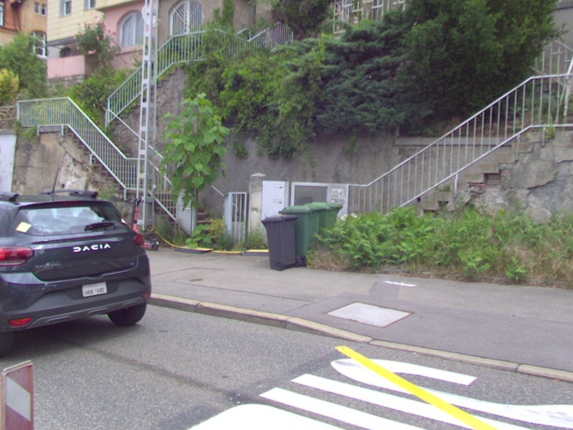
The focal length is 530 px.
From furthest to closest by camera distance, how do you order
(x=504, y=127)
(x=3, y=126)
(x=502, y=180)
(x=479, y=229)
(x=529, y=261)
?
1. (x=3, y=126)
2. (x=504, y=127)
3. (x=502, y=180)
4. (x=479, y=229)
5. (x=529, y=261)

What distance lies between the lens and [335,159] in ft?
42.2

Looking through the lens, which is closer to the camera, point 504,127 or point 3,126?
point 504,127

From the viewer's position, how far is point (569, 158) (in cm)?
873

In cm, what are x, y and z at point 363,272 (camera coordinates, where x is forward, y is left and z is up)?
(880, -128, -91)

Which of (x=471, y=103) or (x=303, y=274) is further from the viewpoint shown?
(x=471, y=103)

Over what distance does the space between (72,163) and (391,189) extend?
9.87m

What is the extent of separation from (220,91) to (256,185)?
312 cm

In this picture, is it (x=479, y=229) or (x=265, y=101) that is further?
(x=265, y=101)

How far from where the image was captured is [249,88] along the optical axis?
13.9 meters

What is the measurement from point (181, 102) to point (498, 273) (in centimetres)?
1092

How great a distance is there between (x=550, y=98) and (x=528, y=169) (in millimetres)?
3466

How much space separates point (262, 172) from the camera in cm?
1404

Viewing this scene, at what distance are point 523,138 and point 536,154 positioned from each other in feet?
5.22

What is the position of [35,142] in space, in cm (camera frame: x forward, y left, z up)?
(1689, 817, 229)

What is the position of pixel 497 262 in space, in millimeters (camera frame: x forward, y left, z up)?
(7746, -3056, -662)

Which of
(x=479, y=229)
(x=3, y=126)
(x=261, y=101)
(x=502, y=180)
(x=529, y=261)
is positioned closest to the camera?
(x=529, y=261)

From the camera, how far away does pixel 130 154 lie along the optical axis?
55.2 feet

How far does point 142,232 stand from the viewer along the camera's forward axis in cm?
482

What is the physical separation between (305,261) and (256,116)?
5829 mm

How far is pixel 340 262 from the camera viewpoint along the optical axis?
915 centimetres

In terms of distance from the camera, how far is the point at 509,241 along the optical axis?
794cm

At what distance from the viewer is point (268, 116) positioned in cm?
1391
